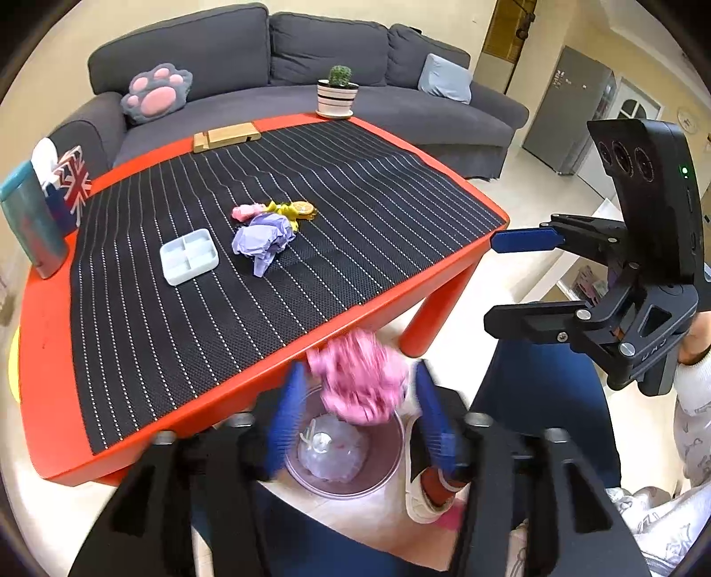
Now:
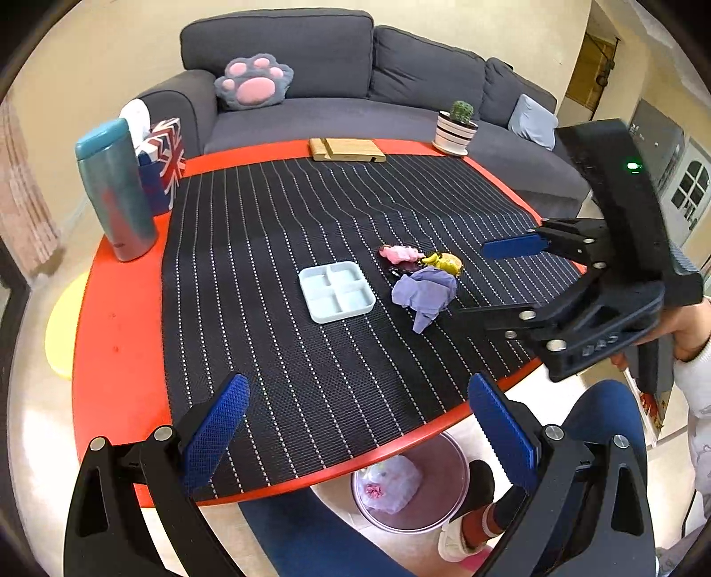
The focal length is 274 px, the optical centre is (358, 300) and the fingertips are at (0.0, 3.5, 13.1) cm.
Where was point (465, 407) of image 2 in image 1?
[306, 337]
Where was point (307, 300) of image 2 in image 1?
[164, 268]
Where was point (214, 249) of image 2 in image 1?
[105, 248]
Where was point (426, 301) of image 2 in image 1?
[252, 242]
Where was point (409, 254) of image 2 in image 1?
[255, 210]
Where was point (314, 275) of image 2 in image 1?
[174, 248]
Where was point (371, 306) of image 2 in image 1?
[217, 261]
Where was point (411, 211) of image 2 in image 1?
[270, 174]
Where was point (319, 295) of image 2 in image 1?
[176, 264]
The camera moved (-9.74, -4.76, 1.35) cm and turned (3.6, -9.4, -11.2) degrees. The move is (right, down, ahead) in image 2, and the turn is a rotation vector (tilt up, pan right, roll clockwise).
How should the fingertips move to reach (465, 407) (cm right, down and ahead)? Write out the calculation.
Same point in image 1: (306, 337)
Lens distortion: too large to triangulate
Depth ~ 19.9 cm
Right of the camera ~ 8.7 cm
Down from the camera ~ 8.7 cm
From the fingertips = (right, down, depth) - fingertips = (8.7, 8.7, 19.9) - (0.0, 3.5, 13.1) = (8.7, 5.2, 6.8) cm
Between the fingers? no
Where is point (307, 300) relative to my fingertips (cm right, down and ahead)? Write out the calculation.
Same point in image 1: (164, 268)
Lens distortion: too large to triangulate
Depth ~ 22.7 cm
Right of the camera = (x - centre x) * depth / focal length = (307 - 358) * 22.7 / 274 = -4.2 cm
Down from the camera = (y - centre y) * depth / focal length = (300 - 300) * 22.7 / 274 = 0.0 cm
From the fingertips = (right, down, depth) - fingertips = (-4.2, 0.0, 22.7) - (0.0, 3.5, 13.1) = (-4.2, -3.5, 9.6) cm
Between the fingers? no
